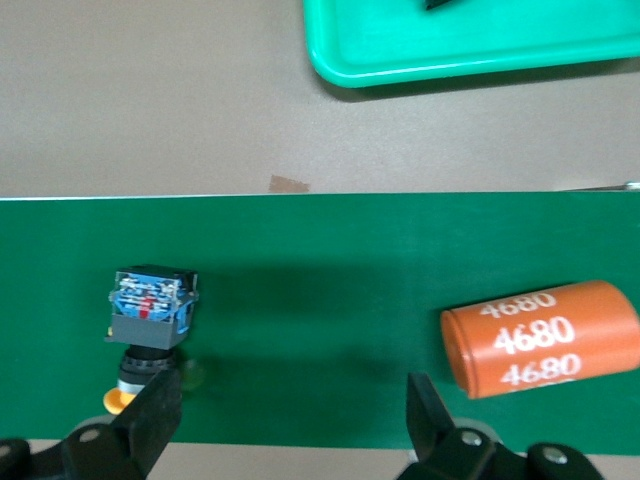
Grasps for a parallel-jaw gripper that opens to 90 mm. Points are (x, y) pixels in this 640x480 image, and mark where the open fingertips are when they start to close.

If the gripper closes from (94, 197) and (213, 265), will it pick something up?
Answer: No

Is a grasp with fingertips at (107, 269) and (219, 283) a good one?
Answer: Yes

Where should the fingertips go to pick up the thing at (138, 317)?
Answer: [[107, 284], [215, 309]]

